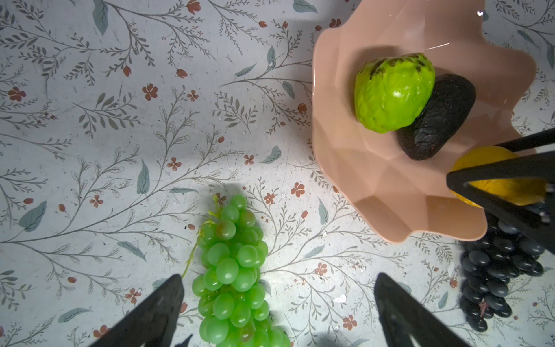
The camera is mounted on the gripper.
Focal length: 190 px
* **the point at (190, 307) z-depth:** 22 centimeters
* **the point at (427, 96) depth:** 19 centimeters
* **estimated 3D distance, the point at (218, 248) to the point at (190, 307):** 10 centimeters
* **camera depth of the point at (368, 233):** 25 centimeters
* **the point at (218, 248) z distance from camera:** 17 centimeters
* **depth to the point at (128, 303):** 21 centimeters
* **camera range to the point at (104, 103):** 21 centimeters
